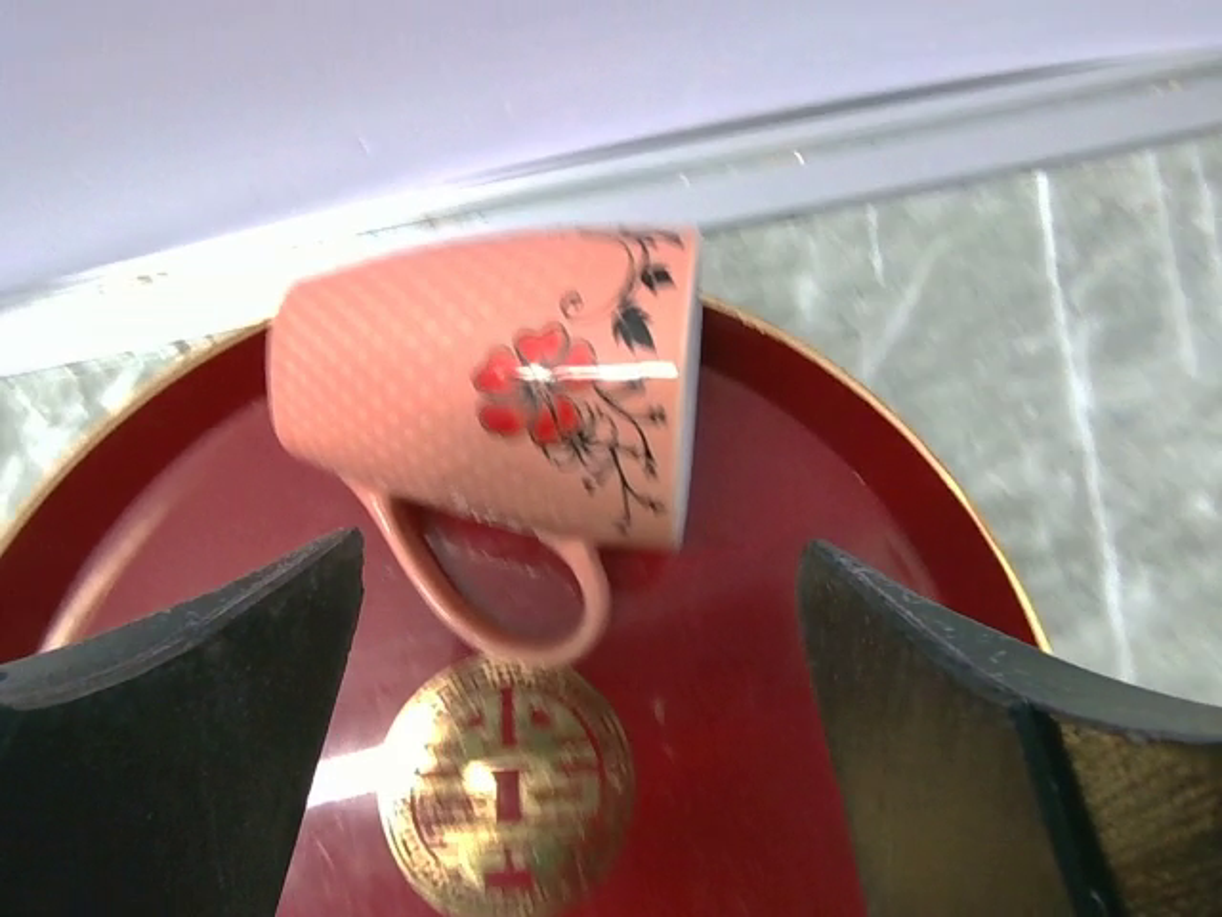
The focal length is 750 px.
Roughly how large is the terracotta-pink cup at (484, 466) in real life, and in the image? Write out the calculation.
Physical span: about 10.9 cm
Opposite edges: (484, 239), (484, 650)
Span in the image = 650 - 239 = 411 px
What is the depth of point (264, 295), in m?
0.259
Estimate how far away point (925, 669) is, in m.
0.088
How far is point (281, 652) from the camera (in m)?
0.113
